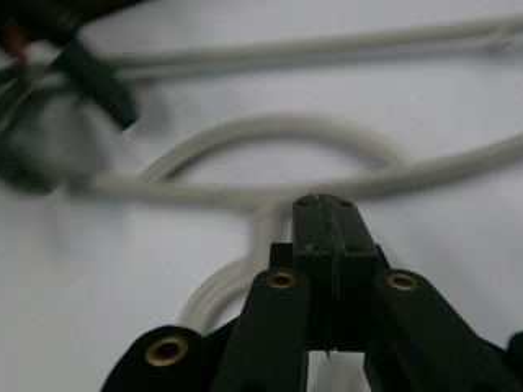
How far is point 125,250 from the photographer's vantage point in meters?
0.16

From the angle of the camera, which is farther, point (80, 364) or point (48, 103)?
point (48, 103)

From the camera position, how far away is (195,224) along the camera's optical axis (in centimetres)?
16.3

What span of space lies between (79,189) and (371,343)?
0.17m

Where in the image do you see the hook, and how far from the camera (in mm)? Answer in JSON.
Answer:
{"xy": [267, 130], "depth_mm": 185}

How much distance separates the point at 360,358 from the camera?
9.6 centimetres

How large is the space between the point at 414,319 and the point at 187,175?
0.454ft

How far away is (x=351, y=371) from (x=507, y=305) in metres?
0.07

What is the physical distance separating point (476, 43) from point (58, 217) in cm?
24.4

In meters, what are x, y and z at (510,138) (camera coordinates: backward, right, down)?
(-0.158, 0.117, -0.027)

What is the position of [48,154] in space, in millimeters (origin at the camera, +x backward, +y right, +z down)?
(-204, -117, -23)

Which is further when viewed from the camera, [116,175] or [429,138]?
[116,175]

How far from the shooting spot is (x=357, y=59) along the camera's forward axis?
0.667ft

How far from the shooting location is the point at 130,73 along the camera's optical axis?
232 millimetres

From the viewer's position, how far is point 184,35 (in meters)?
0.24

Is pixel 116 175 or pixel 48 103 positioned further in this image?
pixel 48 103

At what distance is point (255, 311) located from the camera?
63 millimetres

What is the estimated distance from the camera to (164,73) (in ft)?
0.74
